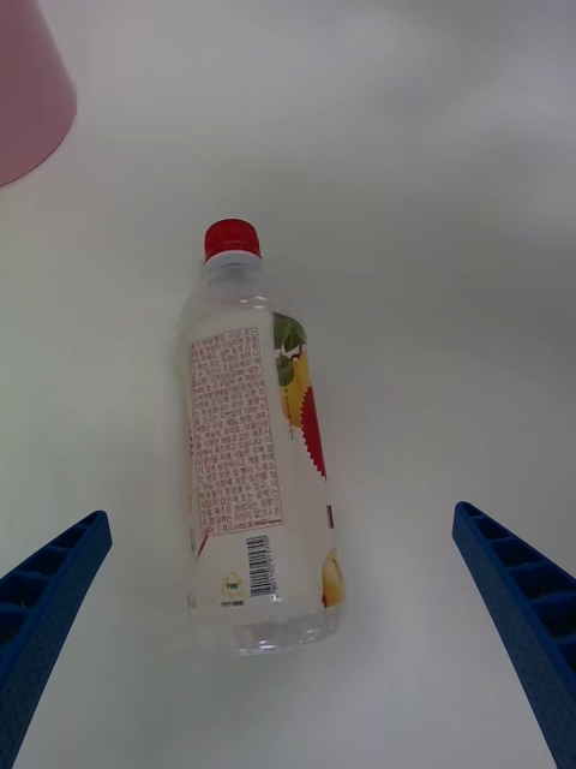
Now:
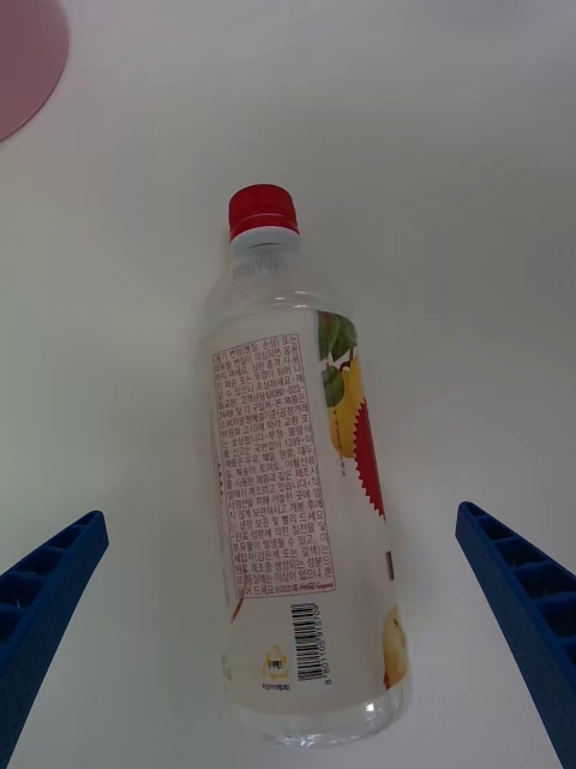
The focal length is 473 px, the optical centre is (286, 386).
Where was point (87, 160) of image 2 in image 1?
[85, 199]
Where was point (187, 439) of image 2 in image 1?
[163, 427]
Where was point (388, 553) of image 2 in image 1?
[328, 506]
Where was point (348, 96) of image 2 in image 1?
[304, 158]
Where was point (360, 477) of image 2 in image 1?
[306, 443]
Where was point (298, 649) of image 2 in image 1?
[251, 573]
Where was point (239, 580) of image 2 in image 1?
[204, 522]
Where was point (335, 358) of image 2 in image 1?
[287, 350]
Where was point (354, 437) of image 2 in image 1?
[301, 412]
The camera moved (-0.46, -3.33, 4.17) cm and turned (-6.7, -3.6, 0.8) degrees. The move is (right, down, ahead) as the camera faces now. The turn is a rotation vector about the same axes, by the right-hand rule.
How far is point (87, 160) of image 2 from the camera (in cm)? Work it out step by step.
In image 1: (85, 199)
Lens distortion: small
With the camera's turn undone = (85, 199) rotated by (6.7, 3.6, -0.8) degrees = (106, 140)
Parallax in y = 140 - 160 = -20 px
Pixels from centre = 140 - 386 = -246 px
Depth = (focal length · move down - pixels from centre · move ahead) / parallax = (473 · (-3.33) - (-246) · 4.17) / (-20) = (-1575.09 - (-1025.82)) / (-20) = -549.27 / (-20) = 27.5 cm
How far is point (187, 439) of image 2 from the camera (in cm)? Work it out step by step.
In image 1: (163, 427)
Lens distortion: small
With the camera's turn undone = (163, 427) rotated by (6.7, 3.6, -0.8) degrees = (195, 373)
Parallax in y = 373 - 439 = -66 px
Pixels from centre = 373 - 386 = -13 px
Depth = (focal length · move down - pixels from centre · move ahead) / parallax = (473 · (-3.33) - (-13) · 4.17) / (-66) = (-1575.09 - (-54.21)) / (-66) = -1520.88 / (-66) = 23.0 cm
